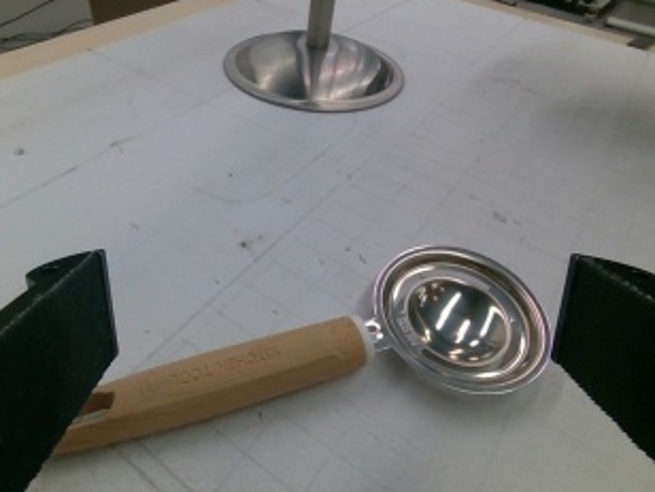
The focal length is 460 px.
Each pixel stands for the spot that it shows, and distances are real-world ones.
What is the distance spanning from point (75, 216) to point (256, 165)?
0.105 m

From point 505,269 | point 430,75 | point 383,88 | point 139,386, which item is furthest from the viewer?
point 430,75

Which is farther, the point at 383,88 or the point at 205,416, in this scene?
the point at 383,88

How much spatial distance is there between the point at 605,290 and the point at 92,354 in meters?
0.092

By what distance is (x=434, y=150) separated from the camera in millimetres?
315

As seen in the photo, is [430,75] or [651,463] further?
[430,75]

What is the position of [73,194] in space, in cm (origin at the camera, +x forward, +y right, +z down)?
(23.7, -13.7, -2.8)

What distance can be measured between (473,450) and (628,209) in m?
0.203

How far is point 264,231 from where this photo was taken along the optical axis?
0.776 ft

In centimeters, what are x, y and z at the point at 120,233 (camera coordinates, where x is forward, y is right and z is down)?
(22.1, -10.3, -0.6)

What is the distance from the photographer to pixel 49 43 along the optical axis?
1.274ft

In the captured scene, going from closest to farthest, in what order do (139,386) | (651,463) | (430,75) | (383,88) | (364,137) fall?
(139,386)
(651,463)
(364,137)
(383,88)
(430,75)

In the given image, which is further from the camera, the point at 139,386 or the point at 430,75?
the point at 430,75

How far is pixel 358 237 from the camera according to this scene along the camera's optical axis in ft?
0.796

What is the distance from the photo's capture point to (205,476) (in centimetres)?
14.9

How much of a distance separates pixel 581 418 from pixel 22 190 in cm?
28.2

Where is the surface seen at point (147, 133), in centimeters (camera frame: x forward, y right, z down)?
(28.7, -11.5, -7.2)

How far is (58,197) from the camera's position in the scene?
9.18 inches

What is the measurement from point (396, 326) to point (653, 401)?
121 millimetres

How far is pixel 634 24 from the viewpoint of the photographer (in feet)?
9.012

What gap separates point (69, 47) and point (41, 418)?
15.86 inches

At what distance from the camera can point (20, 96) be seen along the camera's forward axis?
0.299 metres

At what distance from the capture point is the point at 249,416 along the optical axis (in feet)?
0.545
